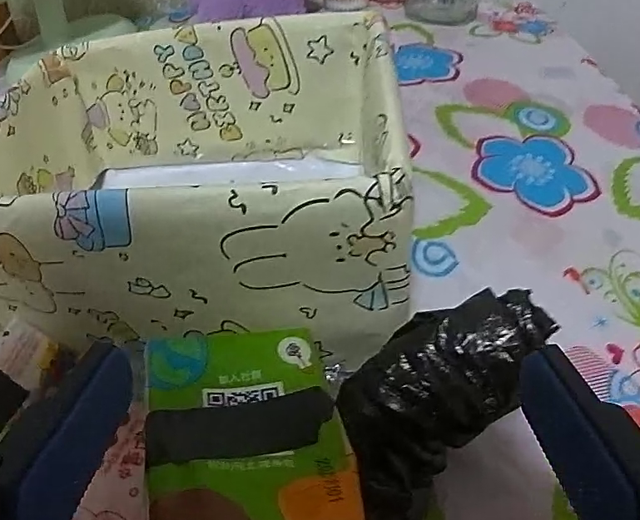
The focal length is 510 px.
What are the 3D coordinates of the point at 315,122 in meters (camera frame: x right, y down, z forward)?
(-0.002, -0.075, 0.275)

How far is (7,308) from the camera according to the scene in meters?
0.179

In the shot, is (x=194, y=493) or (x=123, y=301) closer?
(x=194, y=493)

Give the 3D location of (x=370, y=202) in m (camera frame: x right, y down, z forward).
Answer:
(0.014, -0.015, 0.137)

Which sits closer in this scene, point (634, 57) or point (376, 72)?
point (376, 72)

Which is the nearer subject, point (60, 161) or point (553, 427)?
point (553, 427)

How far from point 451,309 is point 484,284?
8.0cm

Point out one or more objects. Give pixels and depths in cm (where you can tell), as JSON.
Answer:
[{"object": "black band", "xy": [246, 446]}, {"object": "crumpled black plastic bag", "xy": [446, 388], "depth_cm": 14.8}]

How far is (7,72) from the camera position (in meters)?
0.498

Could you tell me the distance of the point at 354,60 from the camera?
0.826ft

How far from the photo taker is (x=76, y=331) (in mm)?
187

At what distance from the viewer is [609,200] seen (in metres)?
0.263

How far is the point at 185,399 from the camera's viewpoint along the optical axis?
0.453 feet

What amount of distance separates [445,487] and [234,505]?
87 mm

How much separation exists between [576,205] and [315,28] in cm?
17.4

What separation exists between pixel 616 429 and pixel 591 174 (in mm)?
250

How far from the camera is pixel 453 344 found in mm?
152

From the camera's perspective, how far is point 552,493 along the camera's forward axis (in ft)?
0.519
